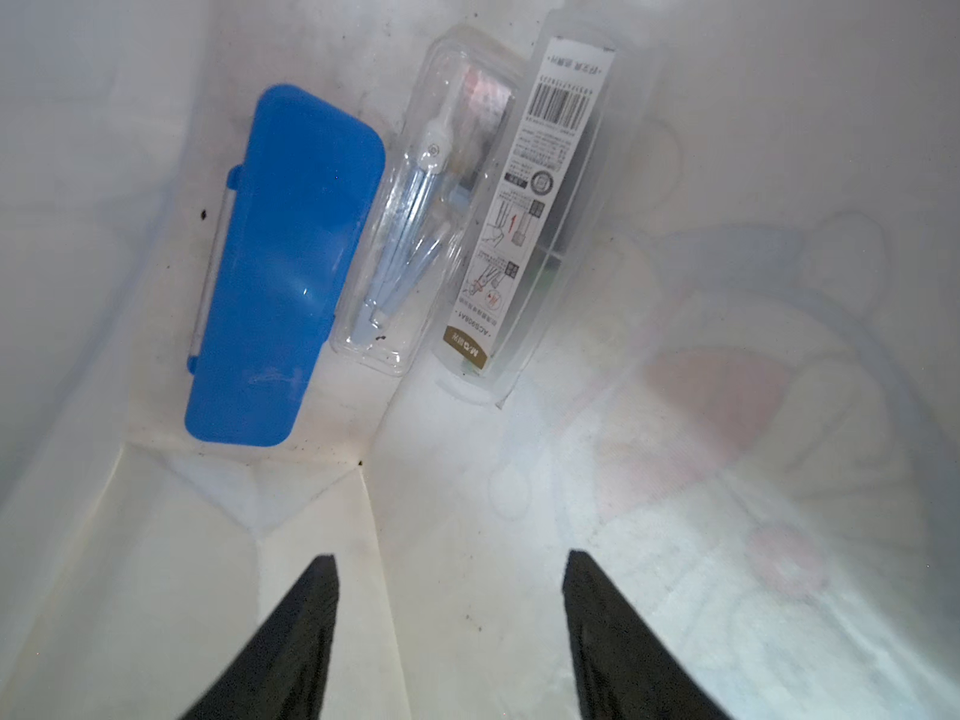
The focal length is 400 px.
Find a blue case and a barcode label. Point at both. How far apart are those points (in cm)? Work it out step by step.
Blue case: at (308, 176), depth: about 18.5 cm
Barcode label: at (556, 103), depth: about 16.0 cm
Offset in the image plane: about 10.8 cm
Depth offset = 18.5 - 16.0 = 2.5 cm
Straight-line distance = sqrt(offset in the image plane^2 + depth offset^2) = sqrt(10.8^2 + 2.5^2) = 11.1 cm
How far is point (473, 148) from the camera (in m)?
0.19
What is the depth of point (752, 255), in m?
0.13
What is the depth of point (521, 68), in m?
0.17
